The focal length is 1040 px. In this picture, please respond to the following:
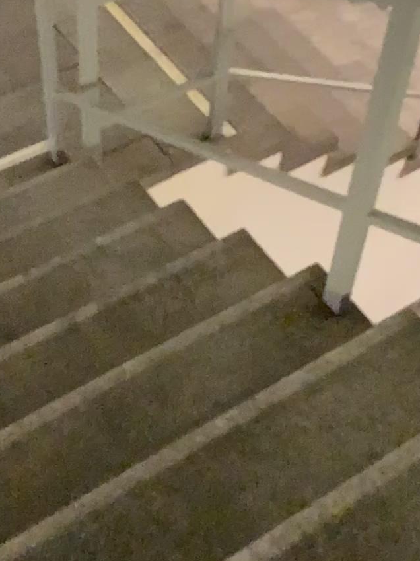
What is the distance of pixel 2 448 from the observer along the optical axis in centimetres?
219

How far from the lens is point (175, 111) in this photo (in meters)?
3.70

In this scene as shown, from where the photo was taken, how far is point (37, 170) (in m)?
3.69

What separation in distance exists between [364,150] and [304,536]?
2.33ft

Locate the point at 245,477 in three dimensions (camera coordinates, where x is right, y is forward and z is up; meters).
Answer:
(0.06, 1.94, -0.36)

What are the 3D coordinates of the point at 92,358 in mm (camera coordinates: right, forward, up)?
(-269, 2387, -177)

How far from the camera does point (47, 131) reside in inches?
135

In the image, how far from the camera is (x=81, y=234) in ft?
10.0

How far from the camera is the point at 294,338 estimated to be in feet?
7.58

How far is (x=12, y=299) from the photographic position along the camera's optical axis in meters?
2.75

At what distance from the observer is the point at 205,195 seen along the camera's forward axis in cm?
395

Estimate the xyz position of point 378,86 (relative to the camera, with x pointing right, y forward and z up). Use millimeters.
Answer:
(304, 1846, 349)

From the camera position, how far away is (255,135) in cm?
439
